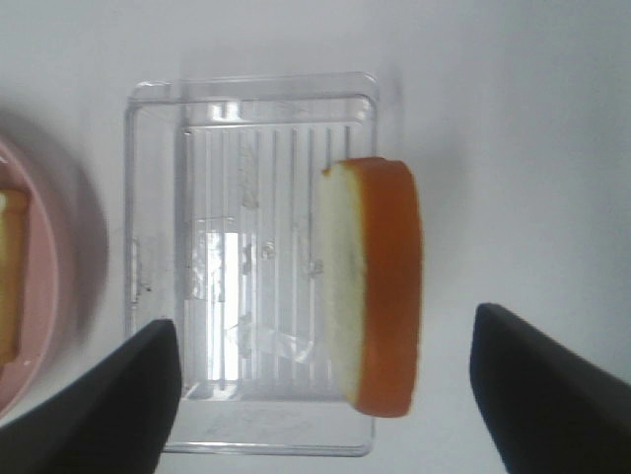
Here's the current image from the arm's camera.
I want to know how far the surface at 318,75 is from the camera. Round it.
12 inches
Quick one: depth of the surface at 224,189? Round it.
12 inches
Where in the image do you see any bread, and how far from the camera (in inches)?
370,287, 6 inches
